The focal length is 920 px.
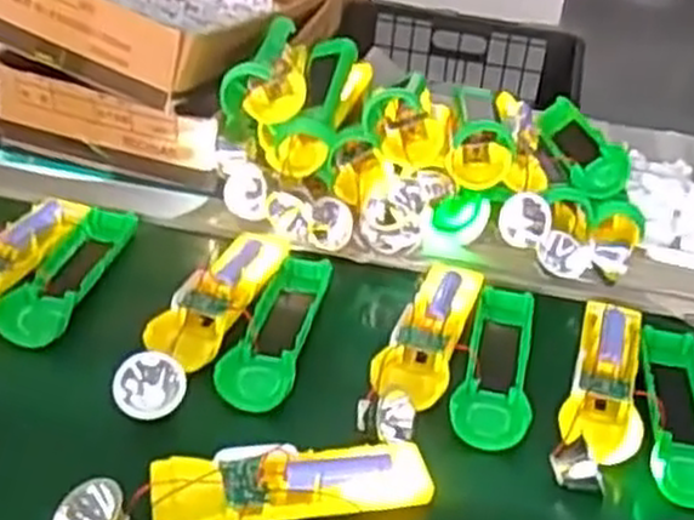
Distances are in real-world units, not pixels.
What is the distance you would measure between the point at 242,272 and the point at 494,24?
88.8cm

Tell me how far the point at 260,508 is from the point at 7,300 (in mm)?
258

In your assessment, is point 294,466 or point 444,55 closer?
point 294,466

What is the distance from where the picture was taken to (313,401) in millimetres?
738

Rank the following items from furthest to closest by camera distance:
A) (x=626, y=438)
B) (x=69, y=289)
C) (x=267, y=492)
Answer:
(x=69, y=289) > (x=626, y=438) > (x=267, y=492)

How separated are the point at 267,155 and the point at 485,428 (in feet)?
0.975

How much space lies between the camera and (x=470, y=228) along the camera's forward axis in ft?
2.501

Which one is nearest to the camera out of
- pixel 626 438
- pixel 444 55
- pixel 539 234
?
pixel 626 438

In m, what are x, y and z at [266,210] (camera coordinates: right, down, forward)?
(-0.066, -0.041, 0.760)

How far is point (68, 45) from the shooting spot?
76.2 cm

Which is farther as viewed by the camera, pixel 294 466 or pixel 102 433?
pixel 102 433

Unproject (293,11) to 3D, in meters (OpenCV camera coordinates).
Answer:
(-0.056, -0.258, 0.961)

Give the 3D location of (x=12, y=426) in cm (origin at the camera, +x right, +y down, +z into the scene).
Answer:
(-25.6, 12.8, 71.3)

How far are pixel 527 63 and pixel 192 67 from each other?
0.826 metres

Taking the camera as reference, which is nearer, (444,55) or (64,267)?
(64,267)

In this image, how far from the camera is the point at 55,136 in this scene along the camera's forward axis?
32.31 inches

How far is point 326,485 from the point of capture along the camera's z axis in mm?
540

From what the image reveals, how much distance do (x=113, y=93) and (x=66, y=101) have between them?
46mm

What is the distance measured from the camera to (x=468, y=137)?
0.749 metres

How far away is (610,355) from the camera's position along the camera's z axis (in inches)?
25.33

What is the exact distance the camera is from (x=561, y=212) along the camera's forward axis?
0.782 metres

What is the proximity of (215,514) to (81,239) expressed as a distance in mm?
312

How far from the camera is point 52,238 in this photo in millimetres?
733
